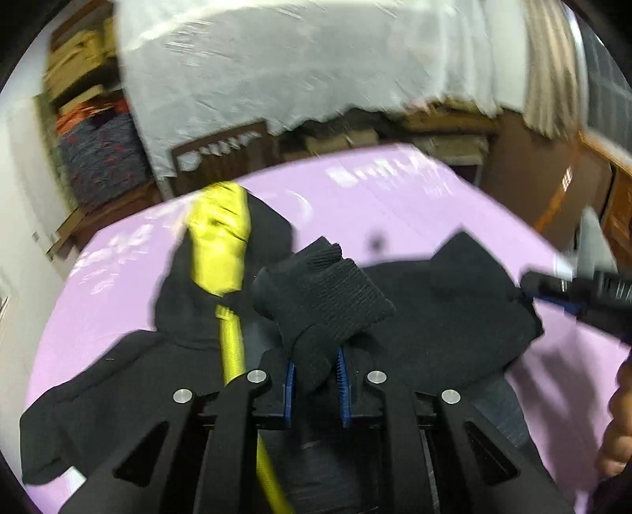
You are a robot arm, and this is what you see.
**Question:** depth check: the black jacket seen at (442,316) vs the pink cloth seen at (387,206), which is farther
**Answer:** The pink cloth.

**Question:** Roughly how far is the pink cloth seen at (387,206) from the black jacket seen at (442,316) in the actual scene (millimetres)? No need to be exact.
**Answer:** 232 mm.

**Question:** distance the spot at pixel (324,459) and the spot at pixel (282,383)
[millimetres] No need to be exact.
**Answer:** 93 mm.

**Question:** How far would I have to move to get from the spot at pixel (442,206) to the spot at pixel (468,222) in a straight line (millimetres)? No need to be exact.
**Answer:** 54 mm.

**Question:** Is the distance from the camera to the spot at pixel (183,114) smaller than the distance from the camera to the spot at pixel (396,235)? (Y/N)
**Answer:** N.

